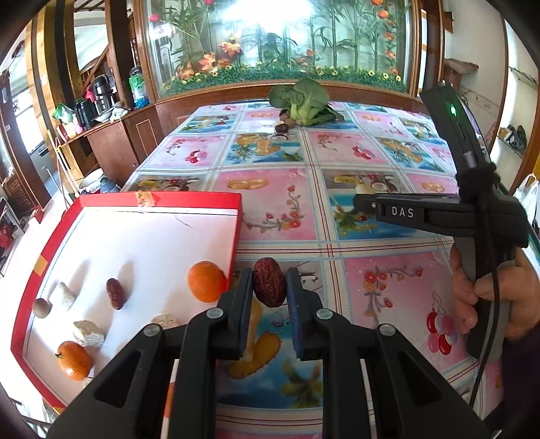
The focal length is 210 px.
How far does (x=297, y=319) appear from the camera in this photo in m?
0.077

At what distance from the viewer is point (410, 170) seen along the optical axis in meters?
0.279

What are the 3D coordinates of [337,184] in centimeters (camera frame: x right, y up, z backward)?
(9.0, 5.0, -25.6)

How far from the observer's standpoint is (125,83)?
3.008 feet

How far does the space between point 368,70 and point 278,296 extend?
4.930 ft

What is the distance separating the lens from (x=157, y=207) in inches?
8.79

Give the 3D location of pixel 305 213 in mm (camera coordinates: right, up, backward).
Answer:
(41, 10, -223)

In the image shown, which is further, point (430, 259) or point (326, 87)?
point (326, 87)

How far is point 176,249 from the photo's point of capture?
18.9 cm

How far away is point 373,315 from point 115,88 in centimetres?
189.4

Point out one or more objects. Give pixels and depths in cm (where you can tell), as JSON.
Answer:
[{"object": "dried red date", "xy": [269, 286], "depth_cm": 11.0}, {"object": "red box", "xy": [236, 215]}]

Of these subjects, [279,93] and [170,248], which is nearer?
[170,248]

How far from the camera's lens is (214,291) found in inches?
5.49

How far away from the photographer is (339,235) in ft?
0.654

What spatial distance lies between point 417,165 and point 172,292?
16.13 inches

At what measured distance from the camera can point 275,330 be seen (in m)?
0.140

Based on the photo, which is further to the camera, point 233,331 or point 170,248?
point 170,248

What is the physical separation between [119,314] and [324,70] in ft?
4.669
